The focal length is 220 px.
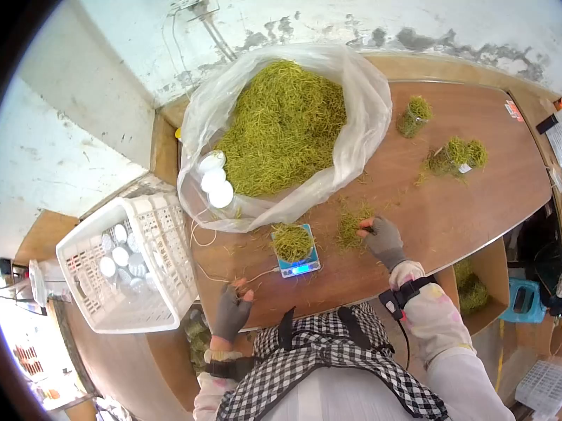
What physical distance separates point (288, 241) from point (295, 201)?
11.4 cm

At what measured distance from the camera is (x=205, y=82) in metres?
0.494

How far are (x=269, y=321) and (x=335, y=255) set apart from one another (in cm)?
26.6

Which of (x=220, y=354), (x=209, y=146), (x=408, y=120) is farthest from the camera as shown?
(x=209, y=146)

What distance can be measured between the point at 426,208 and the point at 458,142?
9.21 inches

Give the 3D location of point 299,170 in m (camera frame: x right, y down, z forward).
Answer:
(0.052, -0.113, 0.602)

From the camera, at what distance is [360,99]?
0.532 meters

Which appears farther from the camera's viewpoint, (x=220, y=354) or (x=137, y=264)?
(x=137, y=264)

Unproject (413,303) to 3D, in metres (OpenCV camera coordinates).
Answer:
(0.247, 0.179, 0.327)

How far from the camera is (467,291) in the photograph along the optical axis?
0.973m

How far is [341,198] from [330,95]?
1.043 feet

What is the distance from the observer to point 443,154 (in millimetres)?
488

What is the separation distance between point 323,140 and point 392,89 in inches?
15.64

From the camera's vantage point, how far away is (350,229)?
0.569m

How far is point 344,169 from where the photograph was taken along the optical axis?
0.518 metres

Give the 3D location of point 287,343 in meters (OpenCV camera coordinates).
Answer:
(0.003, 0.242, 0.340)

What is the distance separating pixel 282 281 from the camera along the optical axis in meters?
0.562

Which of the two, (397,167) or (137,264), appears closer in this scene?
(397,167)

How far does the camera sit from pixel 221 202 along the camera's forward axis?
0.629 m

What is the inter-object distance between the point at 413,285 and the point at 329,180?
313mm

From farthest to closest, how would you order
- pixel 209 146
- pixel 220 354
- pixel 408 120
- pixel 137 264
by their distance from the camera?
pixel 137 264 > pixel 209 146 > pixel 408 120 > pixel 220 354

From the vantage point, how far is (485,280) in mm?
899
